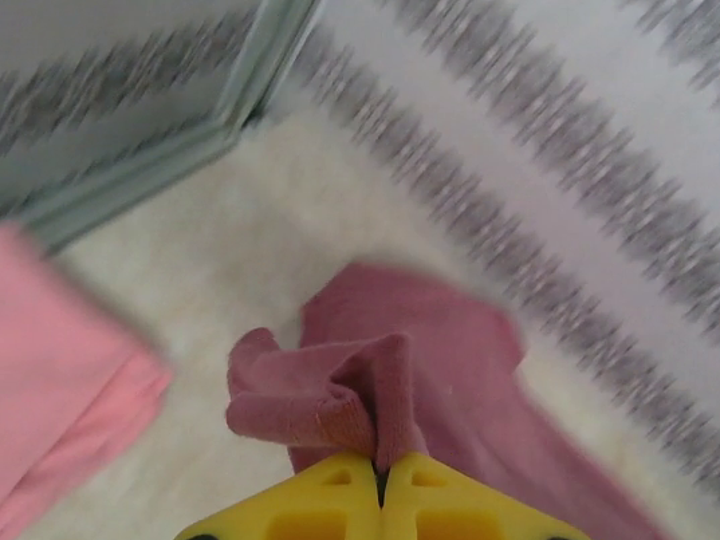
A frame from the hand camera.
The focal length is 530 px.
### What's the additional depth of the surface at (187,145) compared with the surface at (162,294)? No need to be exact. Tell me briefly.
0.12 m, approximately.

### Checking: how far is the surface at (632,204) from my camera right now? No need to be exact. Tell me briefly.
Roughly 0.47 m.

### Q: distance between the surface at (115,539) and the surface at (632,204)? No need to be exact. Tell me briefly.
About 0.48 m.

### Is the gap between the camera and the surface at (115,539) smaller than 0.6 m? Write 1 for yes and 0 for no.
1

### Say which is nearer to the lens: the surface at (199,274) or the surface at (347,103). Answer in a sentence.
The closer one is the surface at (199,274).

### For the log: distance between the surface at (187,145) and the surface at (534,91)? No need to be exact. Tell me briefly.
~0.34 m

